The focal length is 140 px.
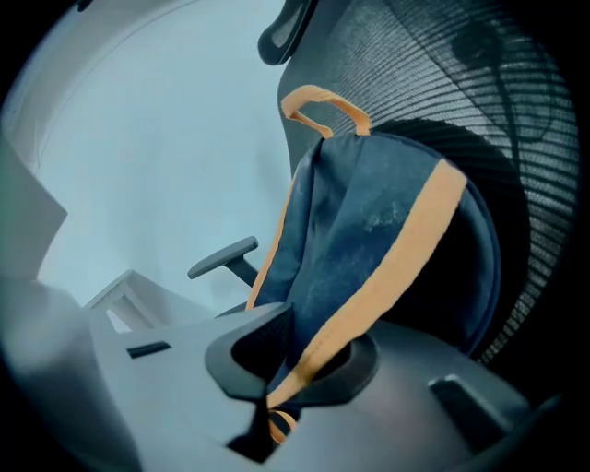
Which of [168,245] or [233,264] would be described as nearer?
[233,264]

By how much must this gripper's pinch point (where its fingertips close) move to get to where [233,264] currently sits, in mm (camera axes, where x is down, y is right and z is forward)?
(38, -175, 292)

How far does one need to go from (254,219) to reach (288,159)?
25.8cm

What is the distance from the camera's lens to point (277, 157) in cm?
46.7

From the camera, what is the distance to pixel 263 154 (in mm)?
453

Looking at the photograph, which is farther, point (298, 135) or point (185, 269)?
point (185, 269)

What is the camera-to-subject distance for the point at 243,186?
470 mm

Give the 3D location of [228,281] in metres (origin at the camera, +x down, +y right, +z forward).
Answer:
(0.206, -0.284, 0.554)

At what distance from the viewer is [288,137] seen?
32.1 cm

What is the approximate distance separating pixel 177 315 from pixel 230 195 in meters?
0.688

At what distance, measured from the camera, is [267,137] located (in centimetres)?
43.9

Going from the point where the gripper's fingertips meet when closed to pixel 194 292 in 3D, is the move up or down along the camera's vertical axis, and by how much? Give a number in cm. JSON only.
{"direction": "down", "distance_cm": 21.6}

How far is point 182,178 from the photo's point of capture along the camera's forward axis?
1.329ft

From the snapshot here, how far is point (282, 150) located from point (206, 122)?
0.309m

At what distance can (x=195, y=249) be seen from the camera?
486 mm

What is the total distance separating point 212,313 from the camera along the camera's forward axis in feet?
1.892

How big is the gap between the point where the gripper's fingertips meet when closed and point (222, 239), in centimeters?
47.9

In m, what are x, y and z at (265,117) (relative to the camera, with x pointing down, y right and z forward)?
(-0.430, -0.104, 0.413)

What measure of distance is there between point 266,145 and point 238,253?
39.1 cm

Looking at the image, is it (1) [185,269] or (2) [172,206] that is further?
(1) [185,269]

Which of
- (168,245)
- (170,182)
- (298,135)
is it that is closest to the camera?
(298,135)

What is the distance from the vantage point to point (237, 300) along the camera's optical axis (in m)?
0.589

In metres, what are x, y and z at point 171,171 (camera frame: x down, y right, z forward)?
(-0.236, -0.454, 0.385)

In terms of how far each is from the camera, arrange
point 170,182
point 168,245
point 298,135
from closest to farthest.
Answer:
point 298,135 → point 170,182 → point 168,245

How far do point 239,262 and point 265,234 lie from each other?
16.9cm

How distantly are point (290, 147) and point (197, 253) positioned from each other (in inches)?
20.33
